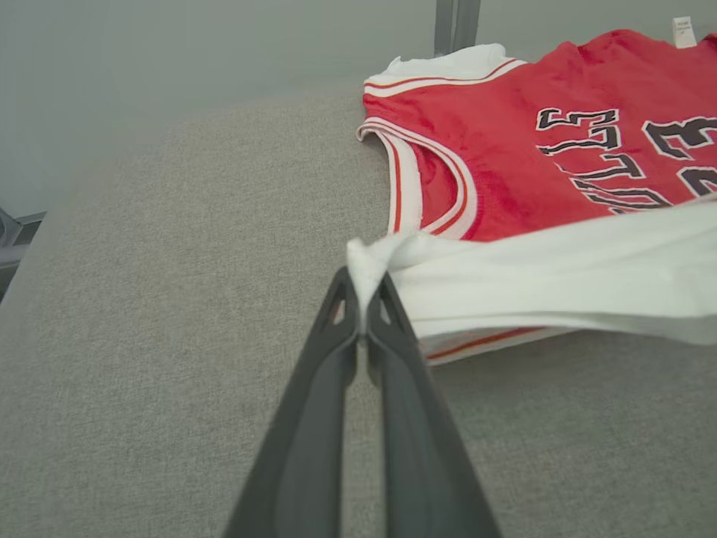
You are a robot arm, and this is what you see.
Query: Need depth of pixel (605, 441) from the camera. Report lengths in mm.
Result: 173 mm
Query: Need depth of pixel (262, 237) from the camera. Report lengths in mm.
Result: 258 mm
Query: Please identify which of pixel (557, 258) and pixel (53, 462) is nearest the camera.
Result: pixel (557, 258)
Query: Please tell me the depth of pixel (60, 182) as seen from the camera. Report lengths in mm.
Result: 747 mm
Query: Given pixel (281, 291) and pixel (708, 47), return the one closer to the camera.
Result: pixel (281, 291)
